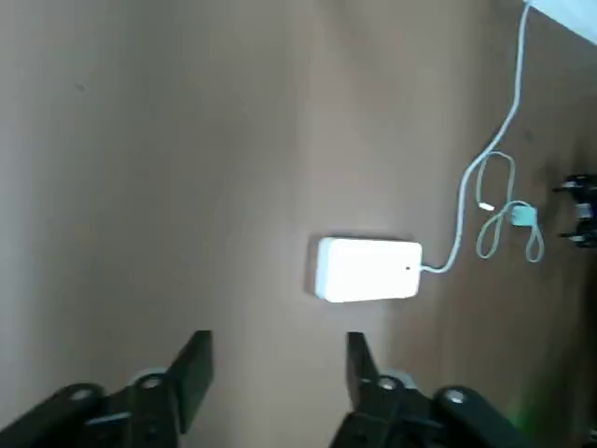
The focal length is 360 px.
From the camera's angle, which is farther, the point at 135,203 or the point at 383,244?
the point at 383,244

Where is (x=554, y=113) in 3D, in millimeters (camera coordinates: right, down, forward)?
(605, -275, 852)

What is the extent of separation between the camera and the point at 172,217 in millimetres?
394

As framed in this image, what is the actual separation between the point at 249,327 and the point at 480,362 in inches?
22.39

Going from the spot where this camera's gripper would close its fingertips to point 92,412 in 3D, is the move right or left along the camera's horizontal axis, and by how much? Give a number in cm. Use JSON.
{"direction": "left", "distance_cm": 4.9}

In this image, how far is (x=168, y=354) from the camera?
0.402m

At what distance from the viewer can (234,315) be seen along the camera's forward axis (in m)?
0.443

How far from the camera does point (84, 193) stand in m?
0.346

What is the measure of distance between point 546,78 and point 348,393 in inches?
31.92

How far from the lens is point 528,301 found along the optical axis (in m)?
0.862

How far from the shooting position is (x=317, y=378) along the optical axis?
52.3 centimetres

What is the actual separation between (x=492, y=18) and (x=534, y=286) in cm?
60.9

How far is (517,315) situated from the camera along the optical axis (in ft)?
2.742

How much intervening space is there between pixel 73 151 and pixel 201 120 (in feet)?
0.432

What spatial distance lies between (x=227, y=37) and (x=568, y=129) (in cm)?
90.1

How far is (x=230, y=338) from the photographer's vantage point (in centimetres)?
44.3

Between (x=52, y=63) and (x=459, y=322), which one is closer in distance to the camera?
(x=52, y=63)

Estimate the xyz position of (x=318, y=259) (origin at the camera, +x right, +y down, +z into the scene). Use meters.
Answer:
(0.026, 0.043, 0.504)

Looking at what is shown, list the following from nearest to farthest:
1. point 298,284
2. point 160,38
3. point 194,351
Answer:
point 194,351 < point 160,38 < point 298,284

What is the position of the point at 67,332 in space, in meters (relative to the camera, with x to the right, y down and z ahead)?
(-0.225, 0.100, 0.347)

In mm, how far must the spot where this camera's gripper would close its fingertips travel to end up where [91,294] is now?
282

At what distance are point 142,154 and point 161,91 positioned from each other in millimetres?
69

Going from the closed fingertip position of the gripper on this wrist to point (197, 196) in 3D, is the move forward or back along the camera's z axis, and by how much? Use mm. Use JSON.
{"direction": "forward", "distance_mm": 251}

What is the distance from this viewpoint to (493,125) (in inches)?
28.21

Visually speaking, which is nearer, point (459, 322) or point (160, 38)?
point (160, 38)

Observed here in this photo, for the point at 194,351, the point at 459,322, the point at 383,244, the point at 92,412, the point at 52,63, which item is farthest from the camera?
the point at 459,322

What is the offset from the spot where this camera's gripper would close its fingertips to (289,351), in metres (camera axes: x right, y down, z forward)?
(-0.006, 0.116, 0.336)
